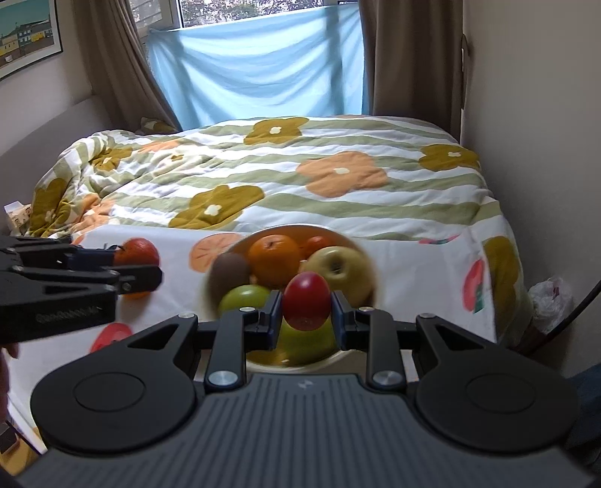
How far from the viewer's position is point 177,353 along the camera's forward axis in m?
0.07

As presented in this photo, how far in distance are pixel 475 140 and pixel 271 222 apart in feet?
3.36

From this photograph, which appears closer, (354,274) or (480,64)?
(354,274)

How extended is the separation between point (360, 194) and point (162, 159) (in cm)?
87.8

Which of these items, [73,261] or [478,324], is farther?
[478,324]

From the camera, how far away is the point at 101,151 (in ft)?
3.75

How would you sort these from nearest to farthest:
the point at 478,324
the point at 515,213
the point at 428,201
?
1. the point at 478,324
2. the point at 428,201
3. the point at 515,213

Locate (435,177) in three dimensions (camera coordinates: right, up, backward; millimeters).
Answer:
(406, 168, -788)

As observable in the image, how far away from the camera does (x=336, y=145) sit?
101.4 centimetres

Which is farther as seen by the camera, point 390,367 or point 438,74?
point 438,74

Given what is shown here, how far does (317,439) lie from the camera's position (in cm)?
4.1

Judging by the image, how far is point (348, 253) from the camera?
0.27 m

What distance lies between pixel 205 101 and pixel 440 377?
71.81 inches

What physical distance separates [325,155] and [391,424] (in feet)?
3.19

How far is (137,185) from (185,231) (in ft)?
2.58

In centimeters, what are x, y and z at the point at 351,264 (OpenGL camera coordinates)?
(4.5, -3.0, -26.4)

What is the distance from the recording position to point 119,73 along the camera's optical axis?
4.258 feet

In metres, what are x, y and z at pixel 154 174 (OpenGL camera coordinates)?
(-0.624, 0.241, -1.040)

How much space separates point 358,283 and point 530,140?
2.784ft

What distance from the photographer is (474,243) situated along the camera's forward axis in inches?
12.13

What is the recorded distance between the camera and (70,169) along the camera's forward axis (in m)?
0.86

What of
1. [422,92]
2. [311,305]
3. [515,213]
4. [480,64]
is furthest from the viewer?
[422,92]

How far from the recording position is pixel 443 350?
2.61 inches
